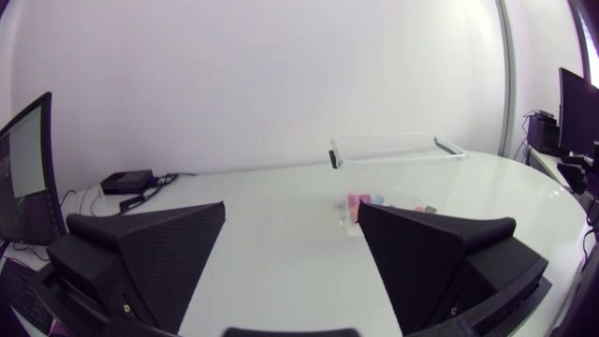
Is the surface at (296, 49) more than 1000 millimetres from where the picture was taken? (yes/no)
No
Where in the image can you see any container?
(393, 148)
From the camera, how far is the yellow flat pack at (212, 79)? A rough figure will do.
I'd need a view that shows the yellow flat pack, and this one doesn't.
